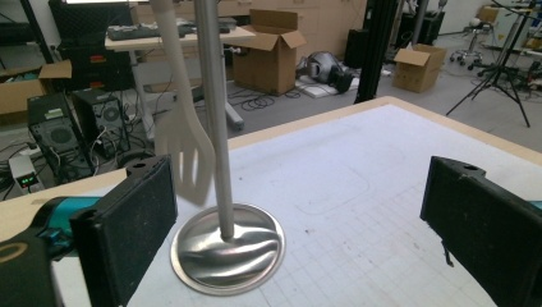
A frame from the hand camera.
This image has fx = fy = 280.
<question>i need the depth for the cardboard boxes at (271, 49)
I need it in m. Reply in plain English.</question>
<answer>It's 2.21 metres away.</answer>
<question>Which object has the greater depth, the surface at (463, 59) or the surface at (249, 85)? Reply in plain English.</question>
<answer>Probably the surface at (463, 59).</answer>
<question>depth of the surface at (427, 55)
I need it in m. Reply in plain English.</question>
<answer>Roughly 2.54 metres.</answer>
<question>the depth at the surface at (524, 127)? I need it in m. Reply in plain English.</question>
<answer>I'd say 2.16 metres.</answer>
